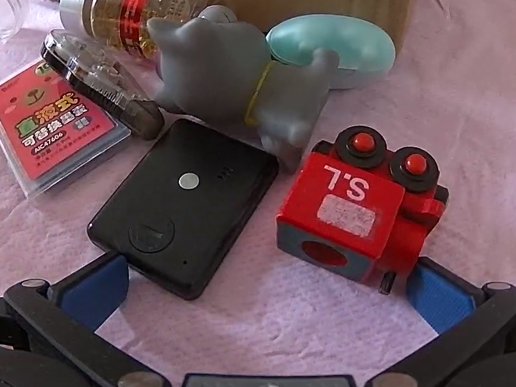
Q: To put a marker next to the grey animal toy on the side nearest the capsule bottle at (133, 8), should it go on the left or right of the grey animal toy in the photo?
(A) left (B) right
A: (A) left
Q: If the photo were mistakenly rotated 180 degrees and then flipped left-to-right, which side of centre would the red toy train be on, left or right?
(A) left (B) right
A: (B) right
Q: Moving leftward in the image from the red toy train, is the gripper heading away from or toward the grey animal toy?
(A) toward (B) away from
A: (A) toward
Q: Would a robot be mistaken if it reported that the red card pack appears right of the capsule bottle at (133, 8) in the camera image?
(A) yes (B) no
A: (A) yes
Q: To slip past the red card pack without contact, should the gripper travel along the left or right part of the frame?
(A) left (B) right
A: (B) right
